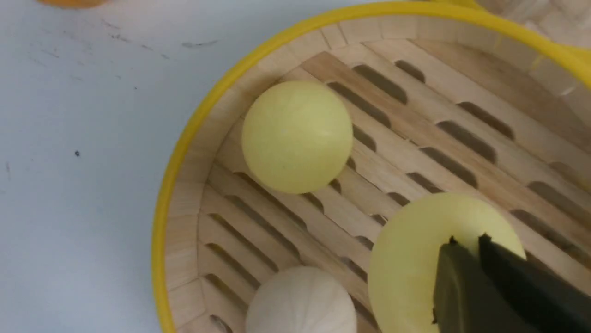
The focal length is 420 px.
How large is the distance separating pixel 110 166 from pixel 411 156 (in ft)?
0.739

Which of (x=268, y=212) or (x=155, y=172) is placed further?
(x=155, y=172)

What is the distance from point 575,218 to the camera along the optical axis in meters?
0.200

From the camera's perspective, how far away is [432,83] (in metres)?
0.223

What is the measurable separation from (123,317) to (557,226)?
28.5 cm

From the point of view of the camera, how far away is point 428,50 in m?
0.218

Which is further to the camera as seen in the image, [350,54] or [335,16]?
[350,54]

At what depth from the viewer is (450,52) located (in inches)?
8.51

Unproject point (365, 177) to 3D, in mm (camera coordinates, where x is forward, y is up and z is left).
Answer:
(232, -2, -34)

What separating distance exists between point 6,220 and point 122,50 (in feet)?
0.572

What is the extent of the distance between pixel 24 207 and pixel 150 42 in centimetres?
17.1

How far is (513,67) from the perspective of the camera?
0.204 metres

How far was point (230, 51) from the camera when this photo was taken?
0.962 ft

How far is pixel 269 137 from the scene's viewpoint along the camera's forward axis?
0.704 feet

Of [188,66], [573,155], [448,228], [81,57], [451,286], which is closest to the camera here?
[451,286]

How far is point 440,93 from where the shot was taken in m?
0.222

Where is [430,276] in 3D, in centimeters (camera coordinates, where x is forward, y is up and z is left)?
(11.7, -2.9, -3.5)

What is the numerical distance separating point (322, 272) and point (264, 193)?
60 millimetres

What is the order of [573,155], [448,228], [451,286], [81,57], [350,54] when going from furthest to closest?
[81,57], [350,54], [573,155], [448,228], [451,286]

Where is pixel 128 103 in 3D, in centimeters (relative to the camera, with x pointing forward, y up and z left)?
(31.7, 5.3, 13.3)

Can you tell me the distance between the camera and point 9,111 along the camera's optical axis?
35.5cm

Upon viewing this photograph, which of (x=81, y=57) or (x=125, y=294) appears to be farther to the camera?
(x=81, y=57)

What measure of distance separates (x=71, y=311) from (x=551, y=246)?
0.327 metres
